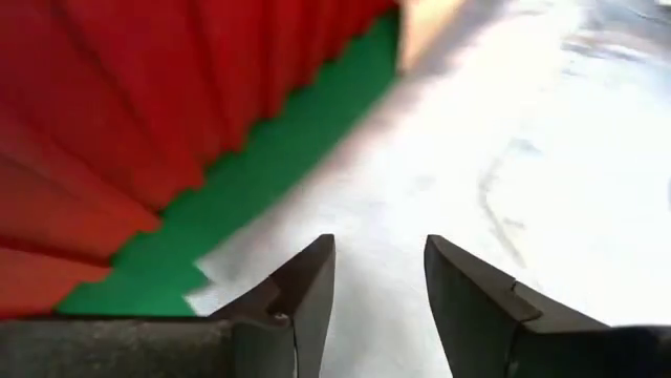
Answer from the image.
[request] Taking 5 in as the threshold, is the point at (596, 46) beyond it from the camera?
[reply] Yes.
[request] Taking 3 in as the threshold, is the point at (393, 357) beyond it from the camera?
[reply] Yes.
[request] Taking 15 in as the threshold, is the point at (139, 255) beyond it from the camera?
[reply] No.
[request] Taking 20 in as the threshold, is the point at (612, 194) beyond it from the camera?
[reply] No.
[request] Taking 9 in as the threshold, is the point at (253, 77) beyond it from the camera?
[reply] No.
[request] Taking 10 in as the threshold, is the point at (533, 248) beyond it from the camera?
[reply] No.
